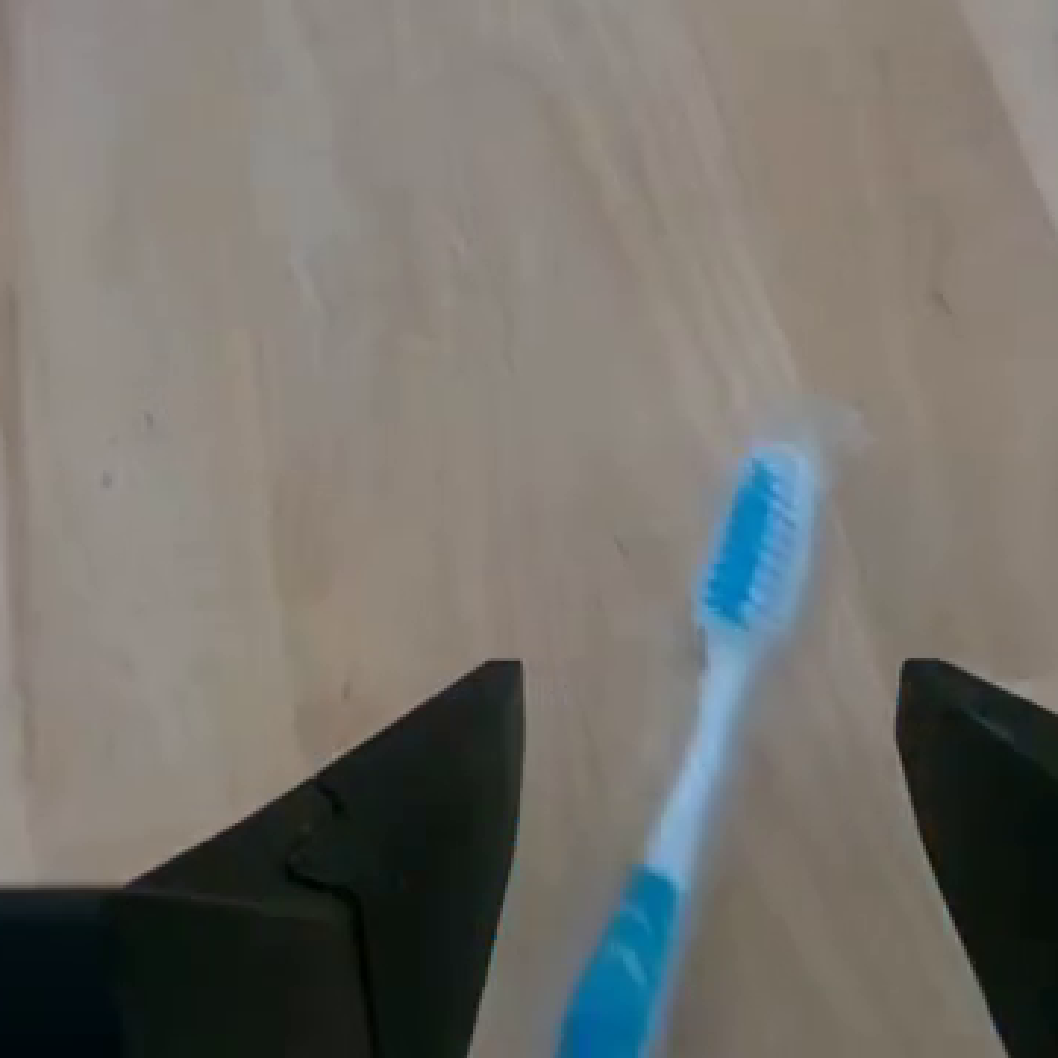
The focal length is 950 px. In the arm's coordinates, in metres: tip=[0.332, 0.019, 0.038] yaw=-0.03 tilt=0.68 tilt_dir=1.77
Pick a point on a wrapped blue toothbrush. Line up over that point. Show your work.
Wrapped blue toothbrush: pixel (700, 745)
Where the gripper would land: (732, 725)
Gap right in the image ~ -0.005 m
Gap up in the image ~ -0.003 m
Image right, in the arm's axes = (cos(yaw), sin(yaw)) = (cos(-0.03), sin(-0.03)) = (1.000, -0.030)
Image up, in the arm's axes = (-sin(yaw), cos(yaw)) = (0.030, 1.000)
Move = gap right * image right + gap up * image up = -0.005 * (1.000, -0.030) + (-0.003) * (0.030, 1.000) = (-0.005, -0.003) m
Target = tip + move = (0.332, 0.019) + (-0.005, -0.003) = (0.327, 0.016) m
Distance to move = sqrt((-0.005)**2 + (-0.003)**2) = 0.006 m
Already lined up (within 0.02 m)? 0.006 < 0.02, so yes
